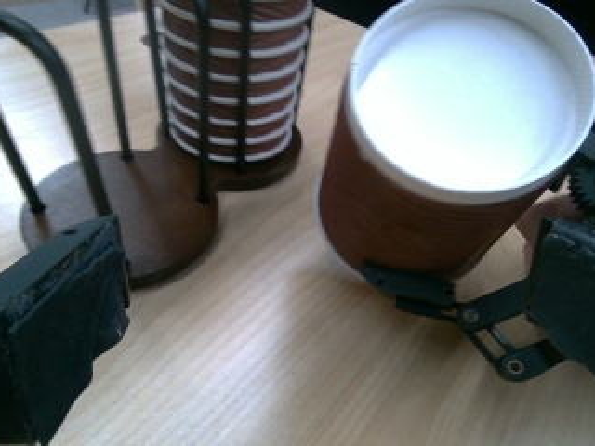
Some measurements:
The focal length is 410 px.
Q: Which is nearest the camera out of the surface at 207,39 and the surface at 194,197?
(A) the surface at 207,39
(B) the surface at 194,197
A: (A)
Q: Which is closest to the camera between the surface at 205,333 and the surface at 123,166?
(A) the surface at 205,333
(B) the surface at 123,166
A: (A)
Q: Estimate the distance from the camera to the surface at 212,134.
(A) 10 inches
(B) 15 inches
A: (A)
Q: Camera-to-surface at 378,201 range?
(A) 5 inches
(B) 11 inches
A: (A)
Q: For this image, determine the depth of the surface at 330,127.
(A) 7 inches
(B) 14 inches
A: (B)
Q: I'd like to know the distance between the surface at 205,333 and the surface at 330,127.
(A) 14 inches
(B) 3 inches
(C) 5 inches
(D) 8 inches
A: (D)
